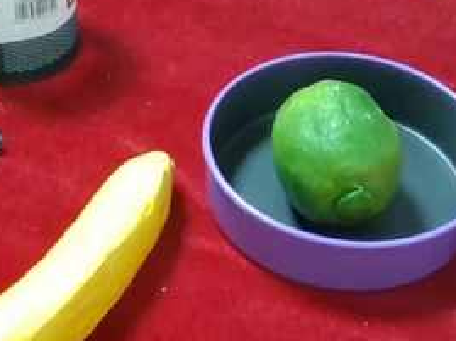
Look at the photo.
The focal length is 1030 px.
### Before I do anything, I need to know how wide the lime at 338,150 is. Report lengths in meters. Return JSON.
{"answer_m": 0.062}

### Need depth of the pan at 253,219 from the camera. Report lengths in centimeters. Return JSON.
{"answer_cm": 48.8}

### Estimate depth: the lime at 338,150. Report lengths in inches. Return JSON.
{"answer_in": 19.1}

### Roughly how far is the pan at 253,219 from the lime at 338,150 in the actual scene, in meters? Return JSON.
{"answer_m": 0.051}

